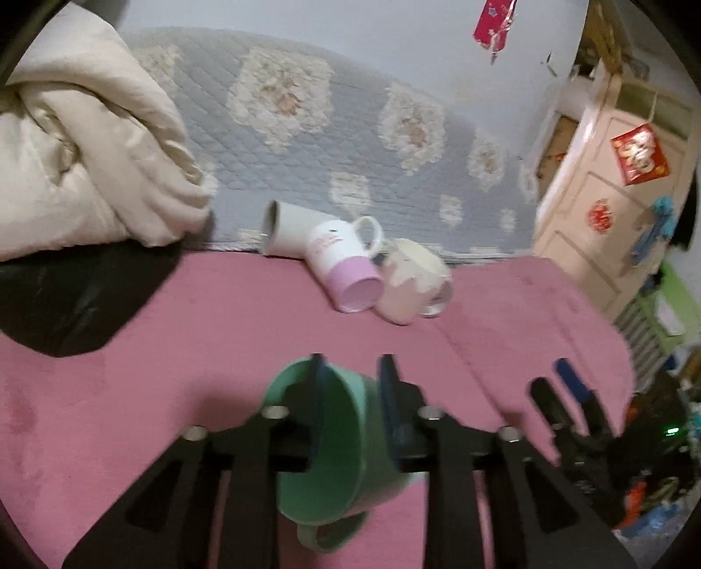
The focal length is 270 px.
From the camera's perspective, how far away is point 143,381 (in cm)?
15.8

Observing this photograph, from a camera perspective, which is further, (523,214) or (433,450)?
(523,214)

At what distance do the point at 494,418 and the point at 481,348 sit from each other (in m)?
0.133

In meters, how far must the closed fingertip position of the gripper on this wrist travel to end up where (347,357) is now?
0.149

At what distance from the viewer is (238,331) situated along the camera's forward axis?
243mm

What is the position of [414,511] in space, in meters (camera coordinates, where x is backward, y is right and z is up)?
(-0.160, 0.053, -0.176)

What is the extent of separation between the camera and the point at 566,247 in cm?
127.1

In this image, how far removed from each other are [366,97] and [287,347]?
1.568 ft

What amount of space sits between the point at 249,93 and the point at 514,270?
2.623 ft

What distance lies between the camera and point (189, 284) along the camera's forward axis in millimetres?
265

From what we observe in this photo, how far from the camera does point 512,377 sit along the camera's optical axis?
1.129 ft

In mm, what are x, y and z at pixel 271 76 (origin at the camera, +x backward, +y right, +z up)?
(-341, -133, 376)

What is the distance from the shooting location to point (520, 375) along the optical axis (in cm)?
34.9

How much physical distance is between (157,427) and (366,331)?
248 mm

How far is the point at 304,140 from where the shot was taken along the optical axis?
427 millimetres

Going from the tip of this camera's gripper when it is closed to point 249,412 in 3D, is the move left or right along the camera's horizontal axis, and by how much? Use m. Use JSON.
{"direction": "left", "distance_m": 0.076}

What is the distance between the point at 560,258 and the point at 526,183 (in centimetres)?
91.1

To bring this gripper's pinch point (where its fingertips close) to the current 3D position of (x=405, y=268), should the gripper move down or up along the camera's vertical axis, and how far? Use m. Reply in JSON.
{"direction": "up", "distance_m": 0.064}

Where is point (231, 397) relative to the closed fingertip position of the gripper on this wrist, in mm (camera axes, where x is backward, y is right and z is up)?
(-56, -92, -47)

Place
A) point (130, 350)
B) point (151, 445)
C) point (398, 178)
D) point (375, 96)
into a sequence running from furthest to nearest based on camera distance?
point (398, 178) → point (375, 96) → point (130, 350) → point (151, 445)

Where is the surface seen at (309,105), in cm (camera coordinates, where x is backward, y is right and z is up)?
(-39.7, -7.1, 33.7)

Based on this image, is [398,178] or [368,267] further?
[398,178]

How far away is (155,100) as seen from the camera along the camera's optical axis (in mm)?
156

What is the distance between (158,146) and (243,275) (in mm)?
187

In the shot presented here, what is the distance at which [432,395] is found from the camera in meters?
0.277

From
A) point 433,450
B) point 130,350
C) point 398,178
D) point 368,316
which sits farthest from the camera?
point 398,178

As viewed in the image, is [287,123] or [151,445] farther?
[287,123]
